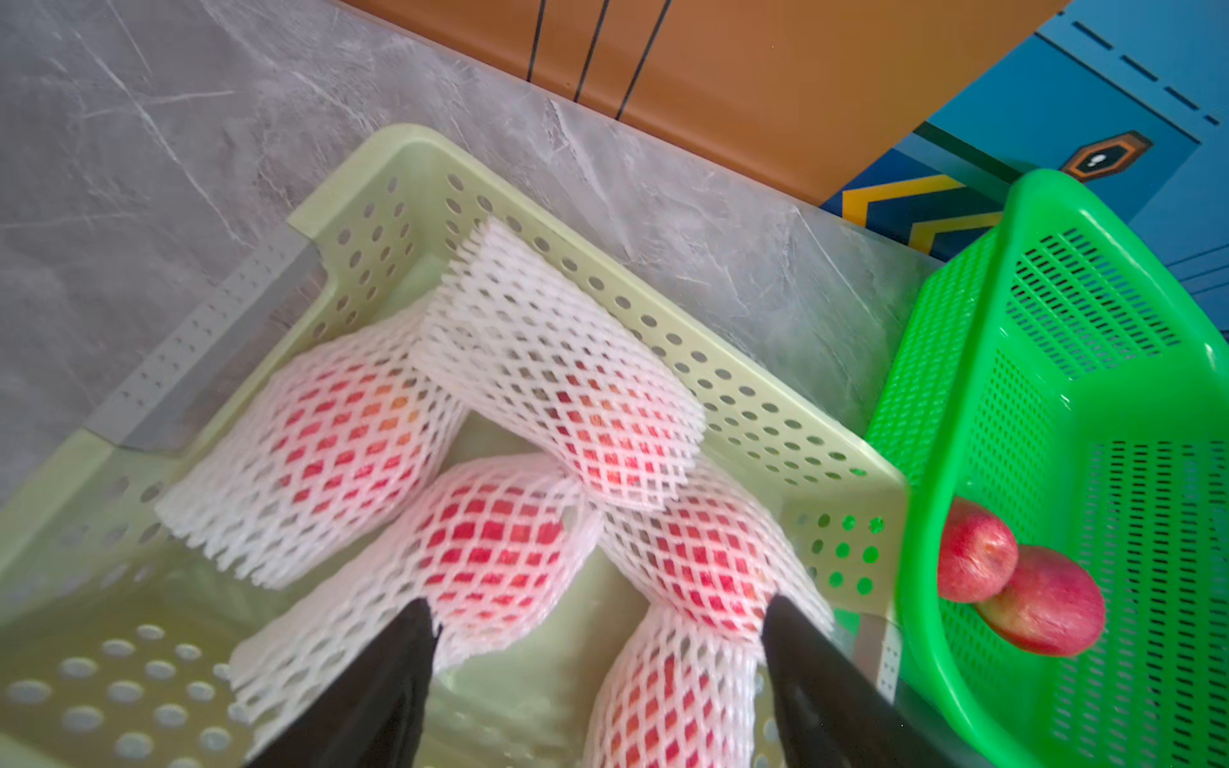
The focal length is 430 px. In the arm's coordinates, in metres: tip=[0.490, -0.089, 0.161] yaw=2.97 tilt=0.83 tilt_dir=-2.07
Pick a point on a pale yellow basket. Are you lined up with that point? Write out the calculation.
Pale yellow basket: at (724, 392)
Spot straight below the gripper: (534, 579)
Offset right in the image ~ 0.096 m
Offset up in the image ~ 0.079 m
Image right, in the arm's axes = (cos(yaw), sin(yaw)) = (cos(2.97), sin(2.97)) = (-0.985, 0.171)
Image up, in the arm's axes = (-sin(yaw), cos(yaw)) = (-0.171, -0.985)
Move = offset right * image right + offset up * image up = 0.096 * (-0.985, 0.171) + 0.079 * (-0.171, -0.985) = (-0.108, -0.061) m
Goal = tip + move = (0.490, -0.089) + (-0.108, -0.061) = (0.382, -0.150) m
Length of the move = sqrt((-0.108)**2 + (-0.061)**2) = 0.124 m
Lined up (within 0.02 m)? 0.124 >= 0.02, so no
